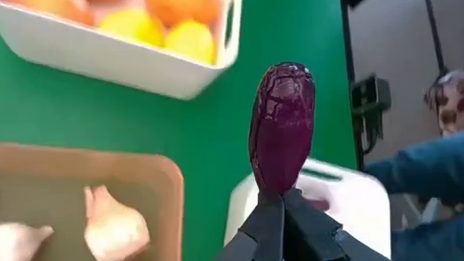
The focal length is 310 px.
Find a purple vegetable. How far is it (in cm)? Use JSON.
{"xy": [284, 105], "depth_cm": 9.7}
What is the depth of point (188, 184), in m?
0.306
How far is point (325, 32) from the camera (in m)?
0.453
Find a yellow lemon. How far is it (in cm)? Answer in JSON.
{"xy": [188, 41], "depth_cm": 29.1}
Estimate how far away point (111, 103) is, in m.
0.293
